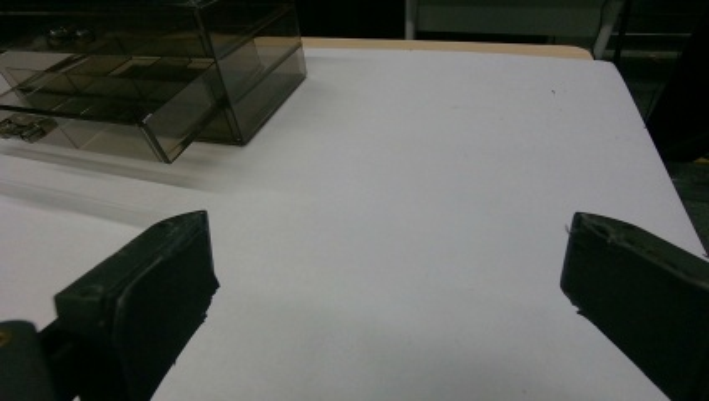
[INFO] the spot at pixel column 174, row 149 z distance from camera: 0.227 m
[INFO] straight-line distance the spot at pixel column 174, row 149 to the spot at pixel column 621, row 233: 0.230 m
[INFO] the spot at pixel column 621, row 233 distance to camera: 0.074 m
